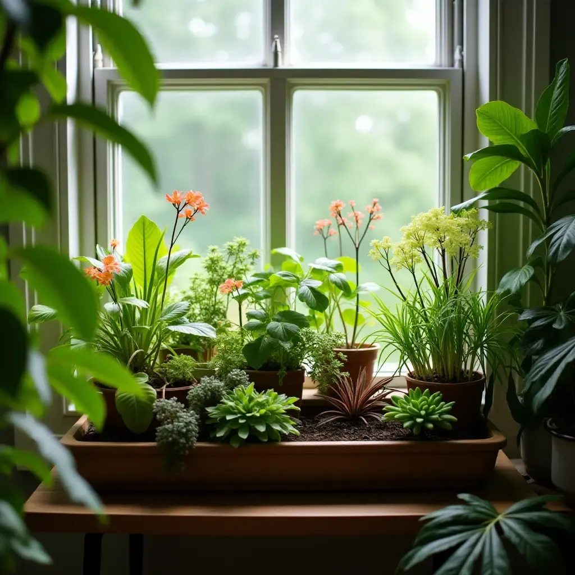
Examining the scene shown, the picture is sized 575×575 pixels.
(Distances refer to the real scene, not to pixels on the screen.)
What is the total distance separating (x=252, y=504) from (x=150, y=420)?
0.93 feet

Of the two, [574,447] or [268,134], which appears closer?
[574,447]

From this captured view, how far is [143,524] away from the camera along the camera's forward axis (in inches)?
42.8

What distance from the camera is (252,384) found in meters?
1.25

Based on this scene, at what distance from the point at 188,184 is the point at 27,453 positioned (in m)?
1.22

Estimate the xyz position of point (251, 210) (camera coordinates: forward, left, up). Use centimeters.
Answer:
(173, 11, 24)

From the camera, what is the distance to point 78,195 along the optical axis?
1.66m

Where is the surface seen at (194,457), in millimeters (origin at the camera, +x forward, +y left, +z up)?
(1187, 200, -365)

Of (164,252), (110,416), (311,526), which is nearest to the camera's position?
(311,526)

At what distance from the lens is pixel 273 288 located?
5.05 ft

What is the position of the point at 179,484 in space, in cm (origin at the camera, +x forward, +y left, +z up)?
(122, 24, -43)

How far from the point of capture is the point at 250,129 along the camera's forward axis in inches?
67.1

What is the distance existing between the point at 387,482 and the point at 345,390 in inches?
10.5

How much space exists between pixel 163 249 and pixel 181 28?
0.69 m

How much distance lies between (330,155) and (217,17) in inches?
21.2

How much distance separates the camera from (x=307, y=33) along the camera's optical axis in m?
1.69

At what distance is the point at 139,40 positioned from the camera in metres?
0.55

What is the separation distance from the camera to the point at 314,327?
1.62 metres

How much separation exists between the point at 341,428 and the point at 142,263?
0.68 metres

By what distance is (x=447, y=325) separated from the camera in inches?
52.6

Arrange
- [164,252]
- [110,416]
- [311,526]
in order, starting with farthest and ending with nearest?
[164,252], [110,416], [311,526]

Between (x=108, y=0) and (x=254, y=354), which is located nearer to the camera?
(x=254, y=354)

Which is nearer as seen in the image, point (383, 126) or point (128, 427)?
point (128, 427)
